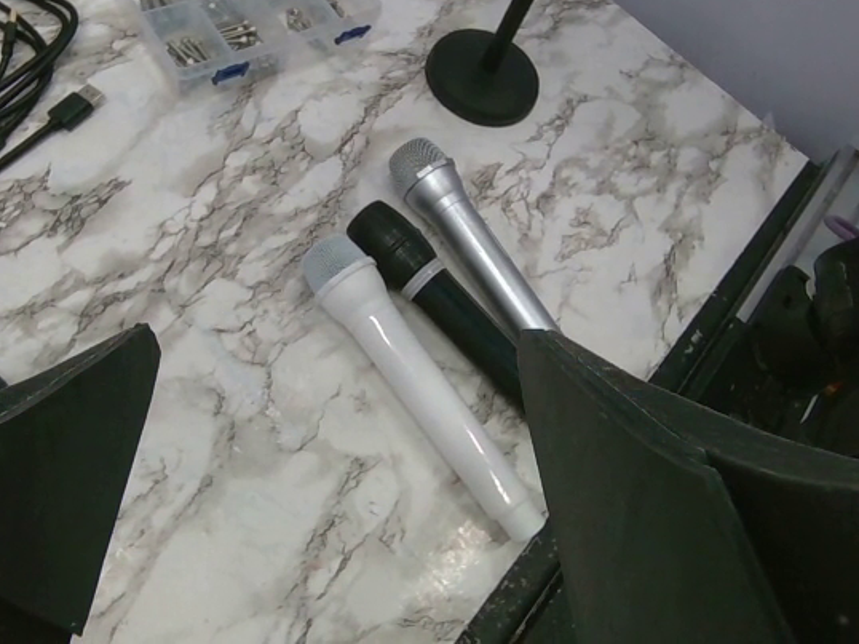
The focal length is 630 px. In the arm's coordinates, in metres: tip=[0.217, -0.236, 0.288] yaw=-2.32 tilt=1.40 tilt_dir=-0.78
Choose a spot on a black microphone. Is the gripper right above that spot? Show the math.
Black microphone: pixel (412, 269)
Spot straight below the gripper: (263, 517)
Gap right in the picture: about 0.088 m
Gap up in the picture: about 0.160 m
Picture right, in the arm's axes = (cos(yaw), sin(yaw)) = (cos(-2.32), sin(-2.32)) = (-0.681, -0.732)
Picture up, in the arm's axes = (-sin(yaw), cos(yaw)) = (0.732, -0.681)
Move = gap right * picture right + gap up * picture up = 0.088 * (-0.681, -0.732) + 0.160 * (0.732, -0.681) = (0.057, -0.173) m
Goal = tip + move = (0.217, -0.236) + (0.057, -0.173) = (0.274, -0.409) m
Length of the move = sqrt(0.057^2 + (-0.173)^2) = 0.182 m
Lined up (within 0.02 m)? 0.182 >= 0.02, so no
